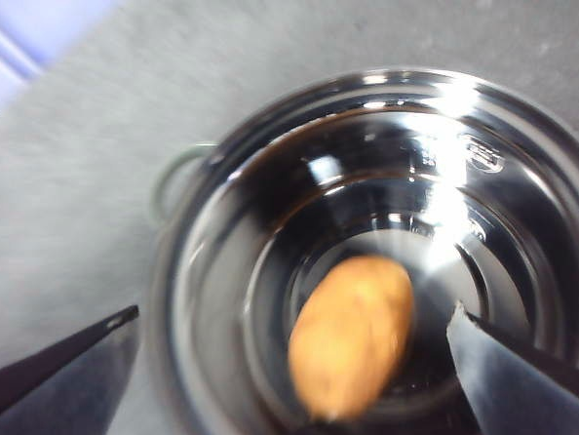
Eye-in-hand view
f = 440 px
[request] What's the depth to the potato?
[reply] 9.1in.
[request] Which horizontal and vertical shift centers the end effector on the potato?
[reply] Just 1.1in right and 2.3in down.
